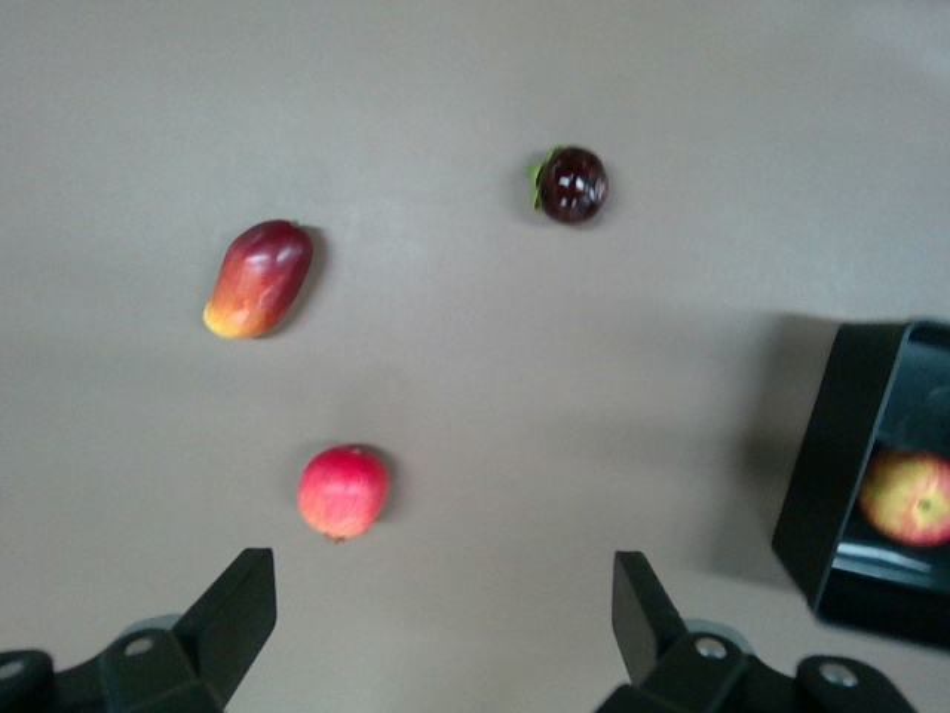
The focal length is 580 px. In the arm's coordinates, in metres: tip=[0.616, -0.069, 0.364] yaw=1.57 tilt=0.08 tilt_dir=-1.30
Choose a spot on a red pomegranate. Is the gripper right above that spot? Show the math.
Red pomegranate: pixel (342, 492)
Where the gripper would land: (500, 386)
Offset right in the picture ≈ -0.134 m
Offset up in the picture ≈ -0.082 m
Picture right, in the arm's axes = (cos(yaw), sin(yaw)) = (cos(1.57), sin(1.57)) = (0.001, 1.000)
Picture up, in the arm's axes = (-sin(yaw), cos(yaw)) = (-1.000, 0.001)
Move = offset right × picture right + offset up × picture up = -0.134 × (0.001, 1.000) + (-0.082) × (-1.000, 0.001) = (0.082, -0.134) m
Goal = tip + move = (0.616, -0.069) + (0.082, -0.134) = (0.698, -0.203) m
Length of the move = √(0.082² + (-0.134)²) = 0.157 m
Lined up (within 0.02 m)? 0.157 ≥ 0.02, so no
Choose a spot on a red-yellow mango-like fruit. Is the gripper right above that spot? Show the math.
Red-yellow mango-like fruit: pixel (257, 280)
Where the gripper would land: (500, 386)
Offset right in the picture ≈ -0.200 m
Offset up in the picture ≈ 0.099 m
Picture right, in the arm's axes = (cos(yaw), sin(yaw)) = (cos(1.57), sin(1.57)) = (0.001, 1.000)
Picture up, in the arm's axes = (-sin(yaw), cos(yaw)) = (-1.000, 0.001)
Move = offset right × picture right + offset up × picture up = -0.200 × (0.001, 1.000) + 0.099 × (-1.000, 0.001) = (-0.099, -0.200) m
Goal = tip + move = (0.616, -0.069) + (-0.099, -0.200) = (0.517, -0.269) m
Length of the move = √((-0.099)² + (-0.200)²) = 0.223 m
Lined up (within 0.02 m)? 0.223 ≥ 0.02, so no
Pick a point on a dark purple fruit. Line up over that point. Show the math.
Dark purple fruit: pixel (573, 186)
Where the gripper would land: (500, 386)
Offset right in the picture ≈ 0.062 m
Offset up in the picture ≈ 0.167 m
Picture right, in the arm's axes = (cos(yaw), sin(yaw)) = (cos(1.57), sin(1.57)) = (0.001, 1.000)
Picture up, in the arm's axes = (-sin(yaw), cos(yaw)) = (-1.000, 0.001)
Move = offset right × picture right + offset up × picture up = 0.062 × (0.001, 1.000) + 0.167 × (-1.000, 0.001) = (-0.167, 0.062) m
Goal = tip + move = (0.616, -0.069) + (-0.167, 0.062) = (0.449, -0.007) m
Length of the move = √((-0.167)² + 0.062²) = 0.178 m
Lined up already (within 0.02 m)? 0.178 ≥ 0.02, so no
